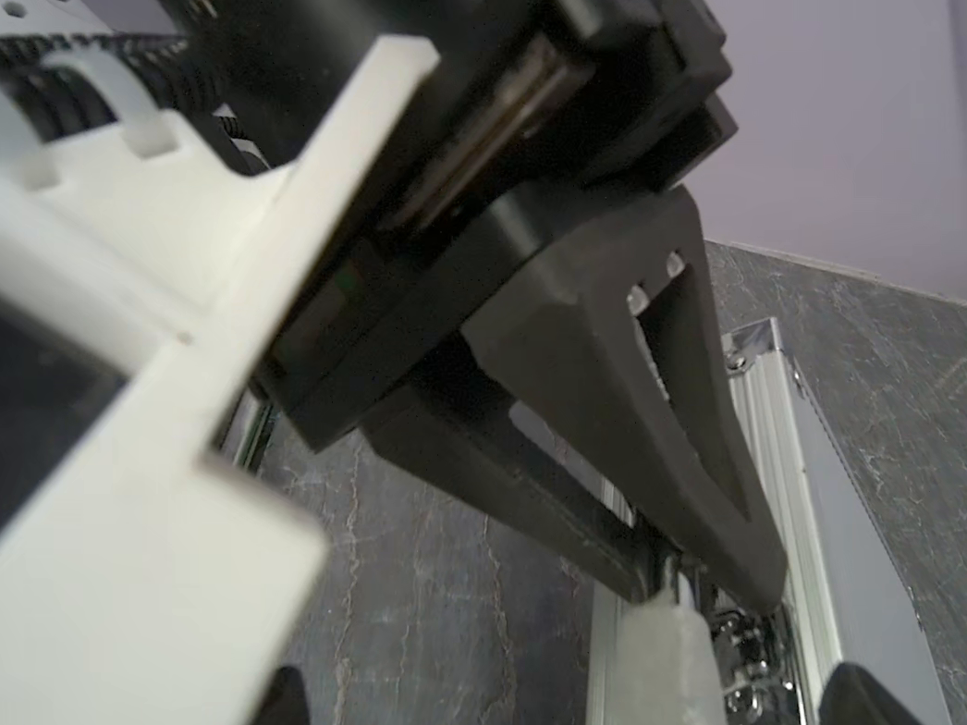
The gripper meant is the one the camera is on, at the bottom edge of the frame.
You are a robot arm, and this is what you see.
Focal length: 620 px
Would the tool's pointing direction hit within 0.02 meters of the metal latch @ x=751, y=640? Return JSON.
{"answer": false}
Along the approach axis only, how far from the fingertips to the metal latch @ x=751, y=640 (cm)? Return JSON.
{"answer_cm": 2.0}
